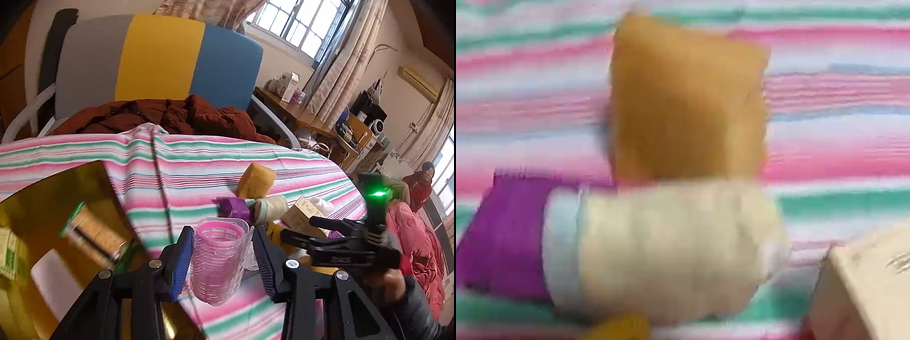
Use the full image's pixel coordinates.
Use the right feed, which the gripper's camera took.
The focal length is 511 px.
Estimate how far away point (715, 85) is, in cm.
16.4
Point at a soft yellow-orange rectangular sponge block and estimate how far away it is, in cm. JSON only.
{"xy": [687, 96], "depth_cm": 16.9}
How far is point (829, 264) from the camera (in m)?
0.137
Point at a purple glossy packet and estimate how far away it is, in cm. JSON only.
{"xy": [501, 249], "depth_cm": 18.1}
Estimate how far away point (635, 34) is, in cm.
17.1
